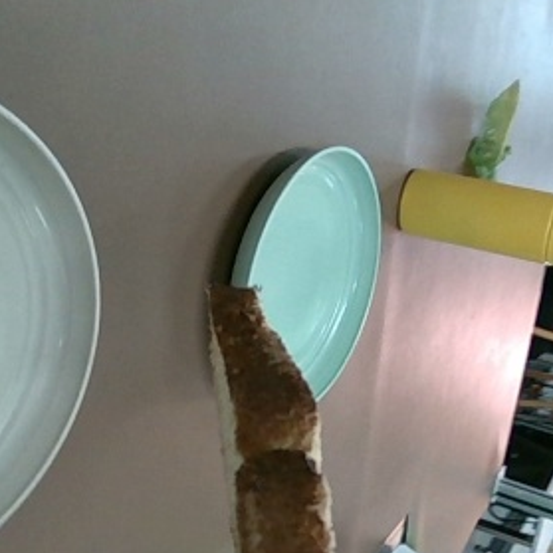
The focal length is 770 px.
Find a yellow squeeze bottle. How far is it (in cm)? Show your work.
Position in the image: (492, 213)
Endpoints: (502, 254), (517, 187)
Apparent span = √((517 - 502)² + (254 - 187)²) = 69 px
True span ≈ 6.0 cm
Depth = focal length × true span / apparent span = 770 × 6.0 / 69 = 67.0 cm
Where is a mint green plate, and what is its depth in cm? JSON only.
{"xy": [316, 266], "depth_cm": 59.5}
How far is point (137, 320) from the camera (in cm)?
43.0
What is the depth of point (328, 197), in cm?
56.9
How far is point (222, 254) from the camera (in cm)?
49.0
